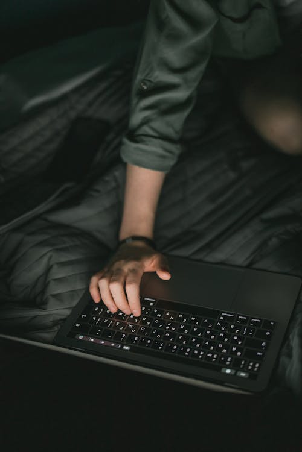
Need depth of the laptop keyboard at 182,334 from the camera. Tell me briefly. About 93.8 cm.
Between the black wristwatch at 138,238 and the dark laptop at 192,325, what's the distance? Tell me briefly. That's roughly 18.5 cm.
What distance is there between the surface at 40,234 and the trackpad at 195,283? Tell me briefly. Approximately 26.1 cm.
